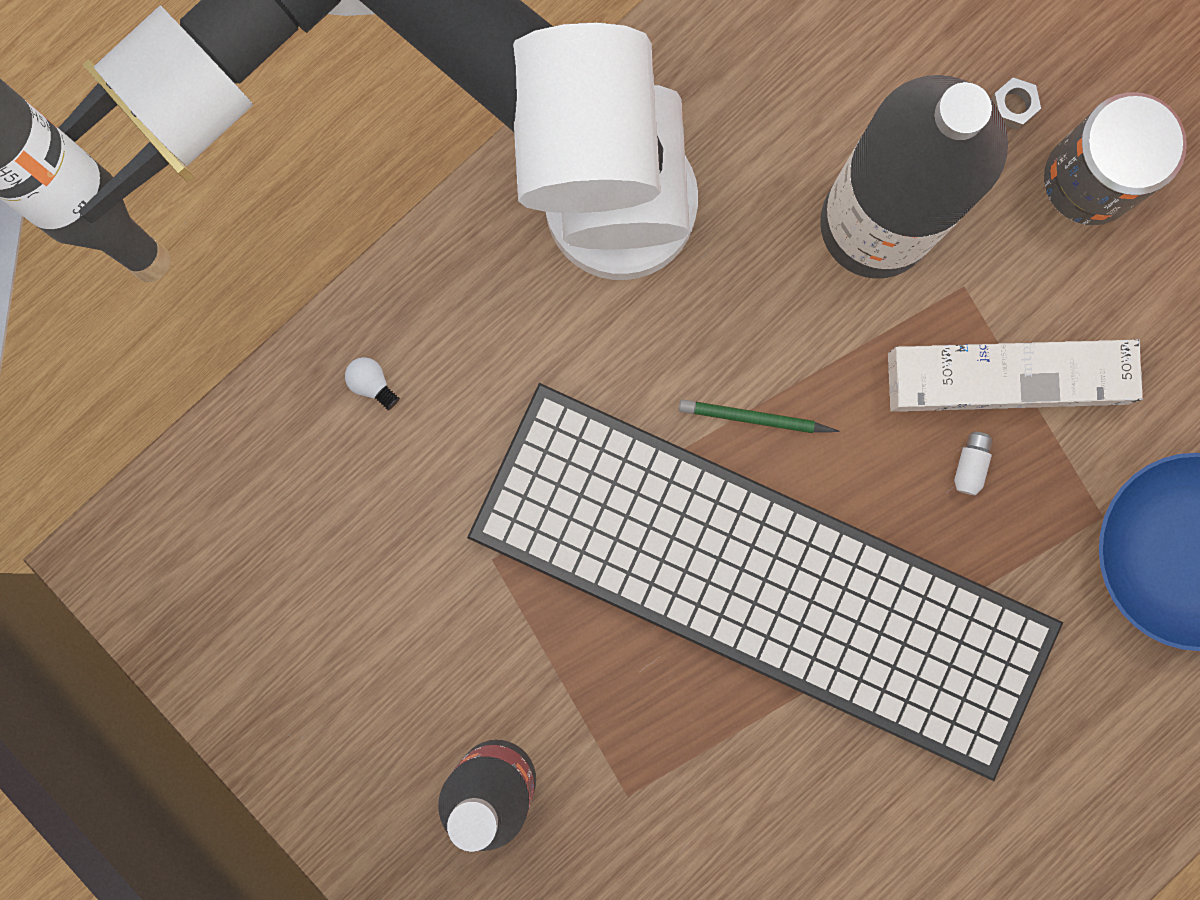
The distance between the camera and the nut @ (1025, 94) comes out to 1.26 m.
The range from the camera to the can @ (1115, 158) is 1.16 m.
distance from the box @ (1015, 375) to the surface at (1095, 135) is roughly 0.18 m
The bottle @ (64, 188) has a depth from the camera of 1.08 m.
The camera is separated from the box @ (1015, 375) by 1.22 m.
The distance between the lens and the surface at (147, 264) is 1.19 m.
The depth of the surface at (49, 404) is 2.12 m.
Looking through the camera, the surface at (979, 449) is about 1.23 m away.
